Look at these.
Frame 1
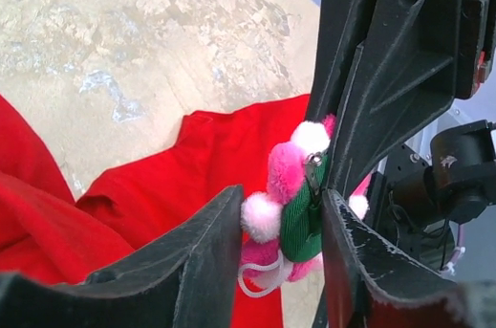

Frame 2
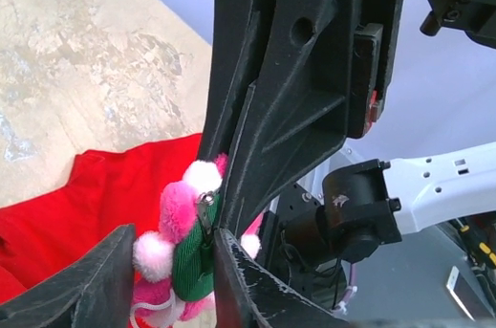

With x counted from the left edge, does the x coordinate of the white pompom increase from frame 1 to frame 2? no
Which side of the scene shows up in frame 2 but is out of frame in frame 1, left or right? right
